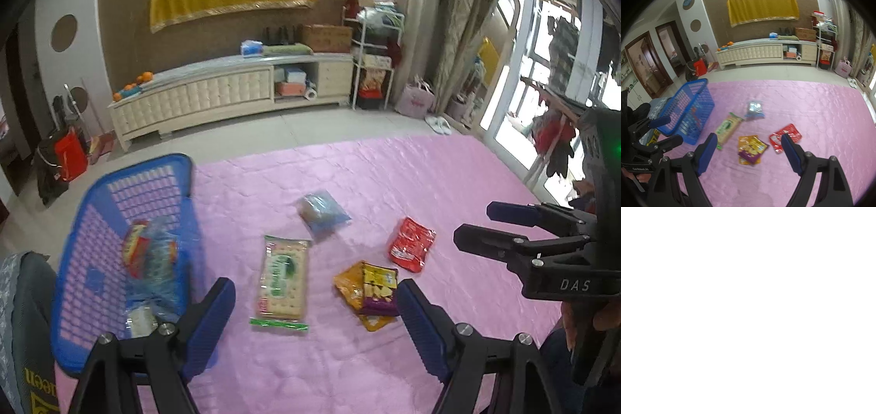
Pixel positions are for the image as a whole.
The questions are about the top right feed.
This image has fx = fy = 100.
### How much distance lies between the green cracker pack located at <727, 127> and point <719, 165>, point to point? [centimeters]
Roughly 12.7 centimeters.

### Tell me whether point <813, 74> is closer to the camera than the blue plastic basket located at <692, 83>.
No.

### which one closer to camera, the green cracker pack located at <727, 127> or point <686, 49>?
The green cracker pack located at <727, 127>.

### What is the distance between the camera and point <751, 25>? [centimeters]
Roughly 124.7 centimeters.

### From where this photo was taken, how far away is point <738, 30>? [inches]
Roughly 53.2 inches.

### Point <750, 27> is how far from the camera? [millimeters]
Roughly 1284 millimeters.

